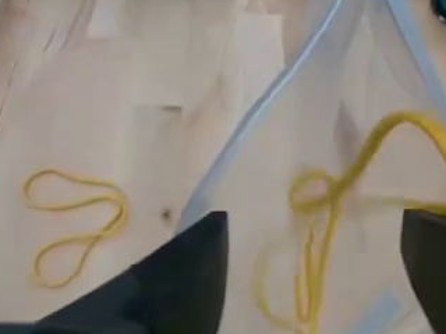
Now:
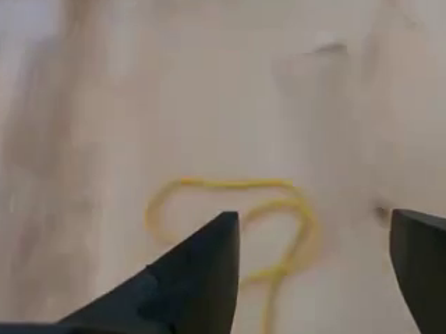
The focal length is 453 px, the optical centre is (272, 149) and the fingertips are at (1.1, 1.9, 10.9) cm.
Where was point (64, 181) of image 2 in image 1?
out of view
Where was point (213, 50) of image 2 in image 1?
[97, 86]
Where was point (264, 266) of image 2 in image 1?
[89, 231]
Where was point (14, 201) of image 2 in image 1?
out of view
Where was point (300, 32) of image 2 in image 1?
[158, 91]
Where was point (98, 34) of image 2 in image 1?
[17, 46]
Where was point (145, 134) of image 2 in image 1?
[34, 132]
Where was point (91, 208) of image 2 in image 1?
out of view
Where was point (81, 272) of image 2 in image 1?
out of view
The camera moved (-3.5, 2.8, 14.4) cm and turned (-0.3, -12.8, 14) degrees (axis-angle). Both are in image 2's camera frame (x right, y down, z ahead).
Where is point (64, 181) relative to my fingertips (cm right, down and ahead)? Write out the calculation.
Same point in image 1: out of view, so can't triangulate
Estimated depth: about 23.2 cm
Right of the camera = (x - centre x) * depth / focal length = (64 - 272) * 23.2 / 453 = -10.7 cm
Down from the camera = (y - centre y) * depth / focal length = (181 - 149) * 23.2 / 453 = 1.6 cm
From the fingertips = (right, down, depth) - fingertips = (-10.7, 1.6, 23.2) - (1.1, 1.9, 10.9) = (-11.8, -0.3, 12.3) cm
Between the fingers? no
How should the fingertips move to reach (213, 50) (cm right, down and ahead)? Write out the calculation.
Same point in image 1: (97, 86)
Lens distortion: small
Without the rotation = (97, 86) rotated by (0.3, 12.8, -14) degrees = (195, 117)
Disparity in y = 117 - 50 = 67 px
Pixels from centre = 117 - 149 = -32 px
Depth = (focal length * move down - pixels from centre * move ahead) / disparity = (453 * 2.8 - (-32) * 14.4) / 67 = (1268.4 - (-460.8)) / 67 = 1729.2 / 67 = 25.8 cm
Right of the camera = (x - centre x) * depth / focal length = (213 - 272) * 25.8 / 453 = -3.4 cm
Down from the camera = (y - centre y) * depth / focal length = (50 - 149) * 25.8 / 453 = -5.6 cm
From the fingertips = (right, down, depth) - fingertips = (-3.4, -5.6, 25.8) - (1.1, 1.9, 10.9) = (-4.5, -7.5, 14.9) cm
Between the fingers? no
